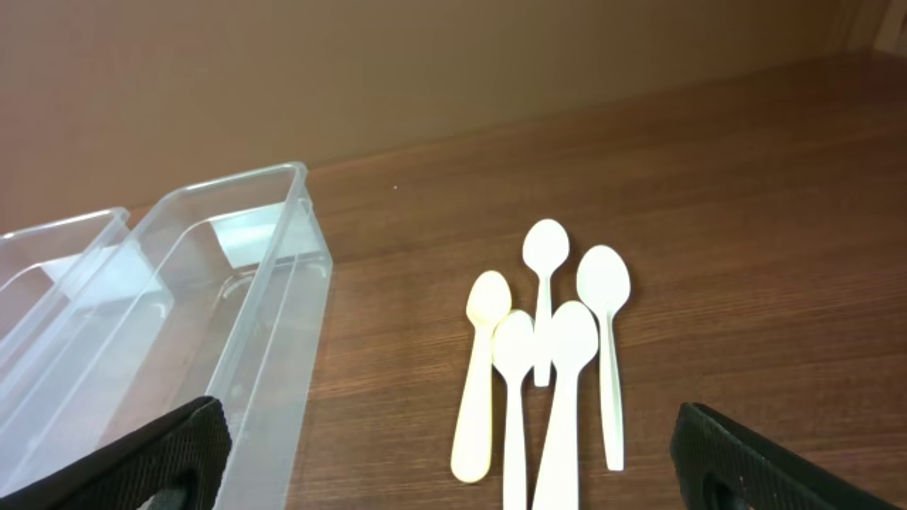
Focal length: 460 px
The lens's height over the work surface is 24.5 centimeters.
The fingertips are 16.1 centimeters off the work surface.
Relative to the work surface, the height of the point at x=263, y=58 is 14.2 centimeters.
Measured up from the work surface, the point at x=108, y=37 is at 20.1 centimeters.
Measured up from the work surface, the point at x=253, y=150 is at 3.6 centimeters.
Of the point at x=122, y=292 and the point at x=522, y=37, the point at x=522, y=37 is higher.
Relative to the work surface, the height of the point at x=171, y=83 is 13.9 centimeters.
